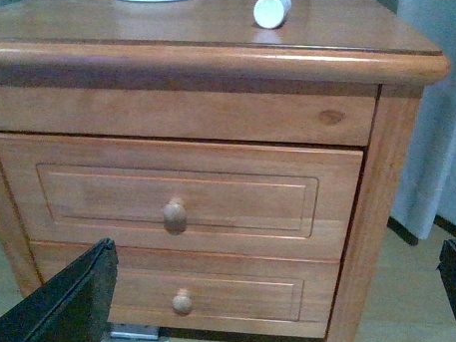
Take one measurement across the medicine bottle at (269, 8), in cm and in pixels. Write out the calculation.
Real size ≈ 3.1 cm
Opposite edges: (257, 2), (285, 16)
Apparent size = √((285 - 257)² + (16 - 2)²) = 31 px
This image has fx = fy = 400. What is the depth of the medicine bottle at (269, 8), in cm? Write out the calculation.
Distance from the camera = focal length × real size / apparent size = 400 × 3.1 / 31 = 40.0 cm
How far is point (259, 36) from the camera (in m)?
0.362
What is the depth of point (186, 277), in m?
0.500
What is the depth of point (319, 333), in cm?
55.1
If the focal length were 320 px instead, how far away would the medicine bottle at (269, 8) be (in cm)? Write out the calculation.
Distance from the camera = focal length × real size / apparent size = 320 × 3.1 / 31 = 32.0 cm
